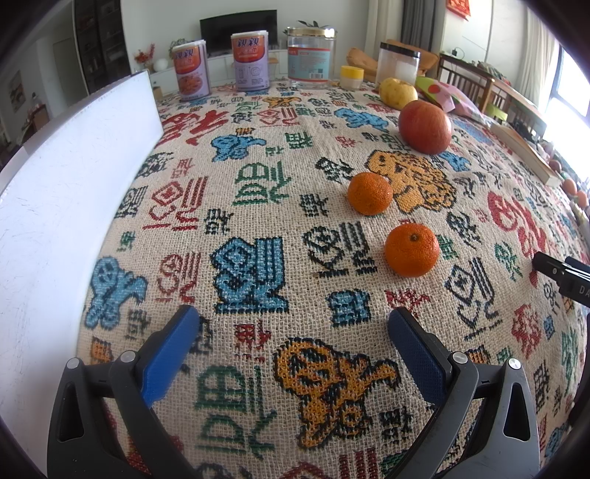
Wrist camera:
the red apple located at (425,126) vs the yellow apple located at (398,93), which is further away The yellow apple is deeper.
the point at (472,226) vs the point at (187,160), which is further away The point at (187,160) is deeper.
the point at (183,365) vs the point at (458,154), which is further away The point at (458,154) is deeper.
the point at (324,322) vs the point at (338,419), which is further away The point at (324,322) is deeper.
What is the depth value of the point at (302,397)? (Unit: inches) 3.5 inches.
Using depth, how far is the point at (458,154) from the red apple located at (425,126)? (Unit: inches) The distance is about 3.6 inches.
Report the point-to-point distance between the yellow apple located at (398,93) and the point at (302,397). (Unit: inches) Straight line: 15.8 inches.
